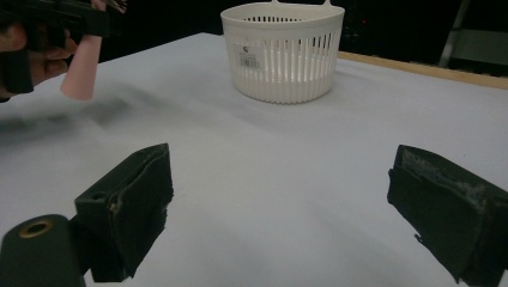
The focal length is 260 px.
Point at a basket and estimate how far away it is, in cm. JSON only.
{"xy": [282, 50], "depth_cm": 29.2}
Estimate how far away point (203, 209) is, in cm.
20.9
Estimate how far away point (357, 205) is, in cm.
20.1
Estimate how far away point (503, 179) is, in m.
0.211
